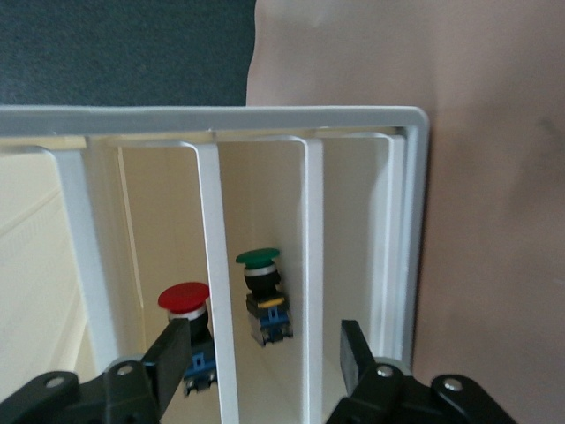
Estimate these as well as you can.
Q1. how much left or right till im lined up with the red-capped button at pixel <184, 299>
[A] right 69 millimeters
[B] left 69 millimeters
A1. B

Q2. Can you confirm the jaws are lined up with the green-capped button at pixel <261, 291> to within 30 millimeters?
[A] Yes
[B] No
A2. A

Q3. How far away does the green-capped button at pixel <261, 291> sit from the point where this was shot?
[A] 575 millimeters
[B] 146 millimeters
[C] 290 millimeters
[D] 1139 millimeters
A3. C

